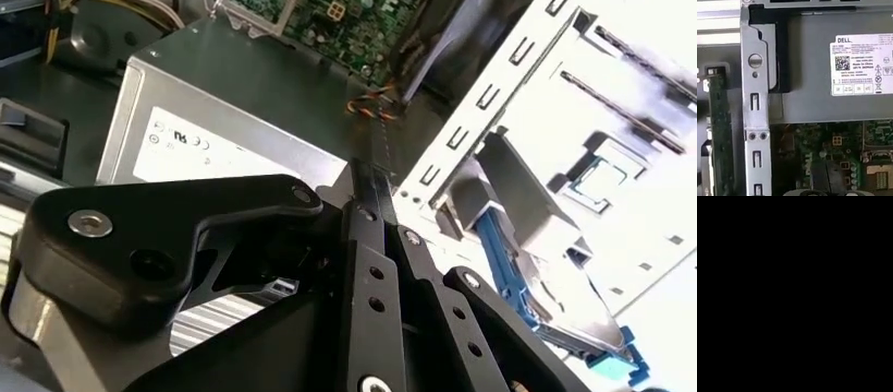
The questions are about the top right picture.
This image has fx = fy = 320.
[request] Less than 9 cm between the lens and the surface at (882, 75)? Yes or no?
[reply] No.
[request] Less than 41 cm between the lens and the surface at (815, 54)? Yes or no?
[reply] Yes.
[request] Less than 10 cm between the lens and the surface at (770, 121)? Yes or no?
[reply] No.
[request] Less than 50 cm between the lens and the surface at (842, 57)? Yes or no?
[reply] Yes.
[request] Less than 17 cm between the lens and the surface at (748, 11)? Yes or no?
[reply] No.
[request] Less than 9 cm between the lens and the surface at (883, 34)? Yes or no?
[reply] No.
